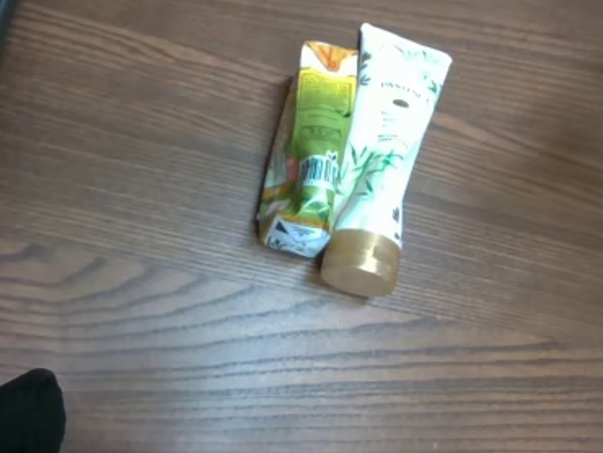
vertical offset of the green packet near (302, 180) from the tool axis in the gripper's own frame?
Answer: Down by 0.047 meters.
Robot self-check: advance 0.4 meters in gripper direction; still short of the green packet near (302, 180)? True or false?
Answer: False.
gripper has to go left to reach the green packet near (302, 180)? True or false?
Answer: True.
